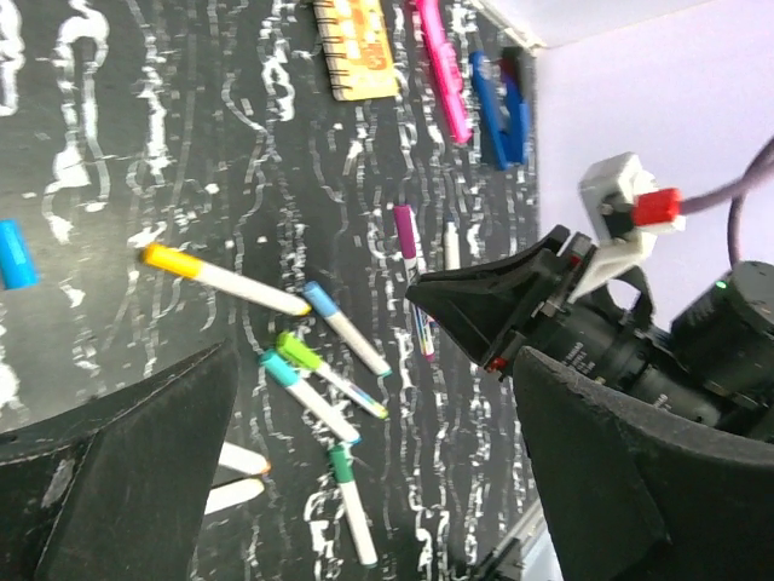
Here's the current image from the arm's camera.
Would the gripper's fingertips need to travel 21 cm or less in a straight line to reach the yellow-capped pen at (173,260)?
yes

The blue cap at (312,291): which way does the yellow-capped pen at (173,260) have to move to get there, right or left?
right

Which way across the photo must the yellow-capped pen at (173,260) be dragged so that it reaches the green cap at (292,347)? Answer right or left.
right

